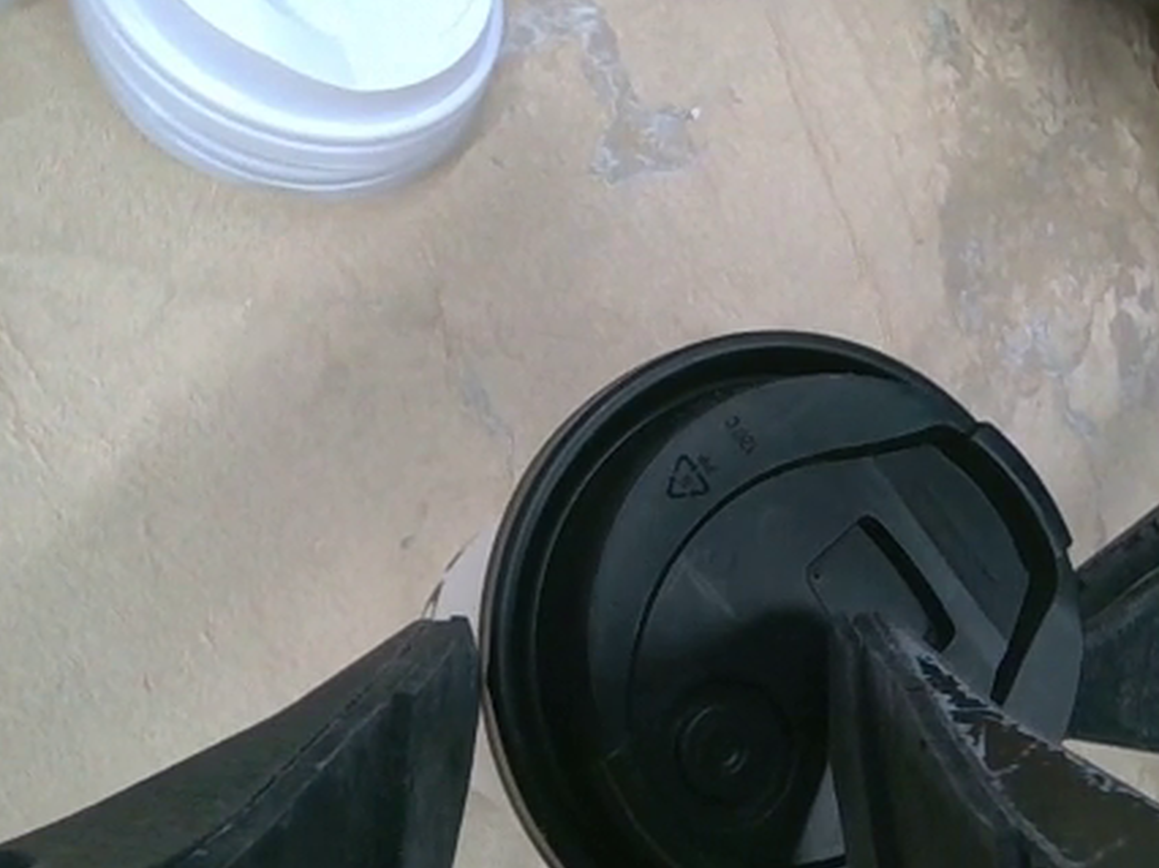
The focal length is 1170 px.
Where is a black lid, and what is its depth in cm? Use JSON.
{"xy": [774, 493], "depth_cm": 14.9}
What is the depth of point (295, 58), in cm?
22.8
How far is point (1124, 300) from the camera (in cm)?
37.0
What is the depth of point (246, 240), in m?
0.25
